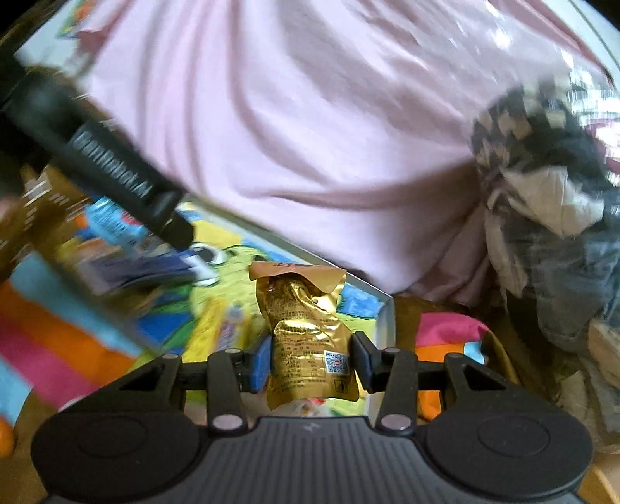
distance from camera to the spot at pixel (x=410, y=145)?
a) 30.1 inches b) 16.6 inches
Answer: b
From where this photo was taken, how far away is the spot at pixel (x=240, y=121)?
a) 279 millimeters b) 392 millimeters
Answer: b
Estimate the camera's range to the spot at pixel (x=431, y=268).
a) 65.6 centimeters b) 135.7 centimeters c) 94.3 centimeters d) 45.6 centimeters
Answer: d
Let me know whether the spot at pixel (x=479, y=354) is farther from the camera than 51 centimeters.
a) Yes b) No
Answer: b
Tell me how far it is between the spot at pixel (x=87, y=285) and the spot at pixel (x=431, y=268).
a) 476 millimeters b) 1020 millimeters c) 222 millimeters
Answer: a
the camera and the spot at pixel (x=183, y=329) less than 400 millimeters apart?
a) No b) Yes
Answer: b
